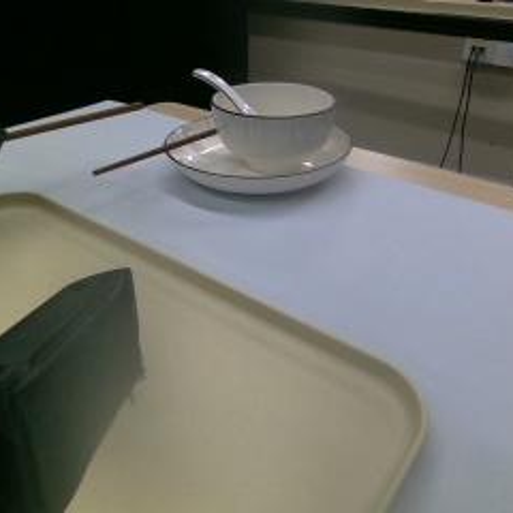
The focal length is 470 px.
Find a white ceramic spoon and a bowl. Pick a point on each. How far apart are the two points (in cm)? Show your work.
White ceramic spoon: at (201, 73), depth ≈ 44.1 cm
Bowl: at (276, 135), depth ≈ 38.6 cm
Gap in the image plane ≈ 10.5 cm
Depth gap = 44.1 − 38.6 = 5.5 cm
Total distance = √(gap in the image plane² + depth gap²) = √(10.5² + 5.5²) = 11.9 cm
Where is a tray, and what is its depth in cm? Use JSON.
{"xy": [274, 422], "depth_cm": 21.6}
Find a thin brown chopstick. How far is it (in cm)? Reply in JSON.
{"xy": [122, 110], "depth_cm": 54.5}
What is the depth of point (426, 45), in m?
1.386
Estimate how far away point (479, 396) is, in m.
0.232
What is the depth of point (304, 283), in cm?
30.9
